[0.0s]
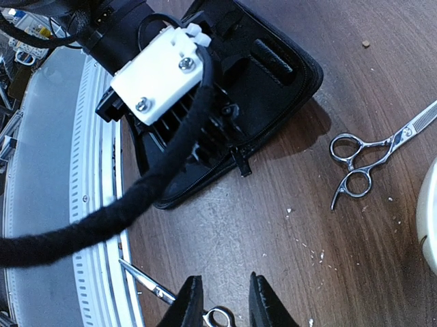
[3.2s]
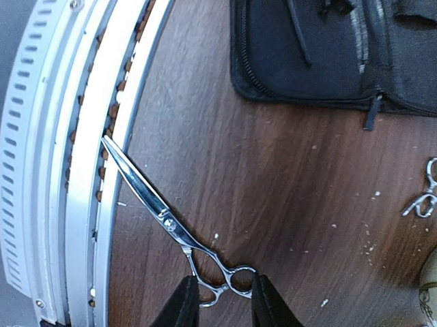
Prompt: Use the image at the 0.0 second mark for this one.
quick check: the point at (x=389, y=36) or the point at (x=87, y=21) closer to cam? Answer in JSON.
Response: {"value": "point at (x=87, y=21)"}

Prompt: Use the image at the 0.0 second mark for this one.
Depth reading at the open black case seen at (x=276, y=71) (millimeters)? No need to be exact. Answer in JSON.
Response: {"value_mm": 192}

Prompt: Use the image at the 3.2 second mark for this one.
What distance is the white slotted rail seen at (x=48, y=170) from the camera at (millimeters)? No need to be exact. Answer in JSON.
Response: {"value_mm": 141}

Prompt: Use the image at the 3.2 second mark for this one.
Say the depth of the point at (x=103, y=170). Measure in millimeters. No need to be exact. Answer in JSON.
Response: {"value_mm": 146}

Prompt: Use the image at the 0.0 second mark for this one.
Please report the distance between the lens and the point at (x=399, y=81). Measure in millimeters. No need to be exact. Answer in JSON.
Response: {"value_mm": 174}

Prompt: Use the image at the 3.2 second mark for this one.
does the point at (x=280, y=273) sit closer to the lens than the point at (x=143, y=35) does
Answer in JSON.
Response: {"value": false}

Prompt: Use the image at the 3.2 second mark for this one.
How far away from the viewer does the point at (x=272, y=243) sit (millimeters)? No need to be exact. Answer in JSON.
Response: {"value_mm": 153}

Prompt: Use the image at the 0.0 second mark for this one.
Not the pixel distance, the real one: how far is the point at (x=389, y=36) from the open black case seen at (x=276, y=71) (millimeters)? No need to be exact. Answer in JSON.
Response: {"value_mm": 155}

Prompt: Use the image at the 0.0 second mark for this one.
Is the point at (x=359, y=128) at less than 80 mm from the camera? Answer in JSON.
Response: {"value": false}

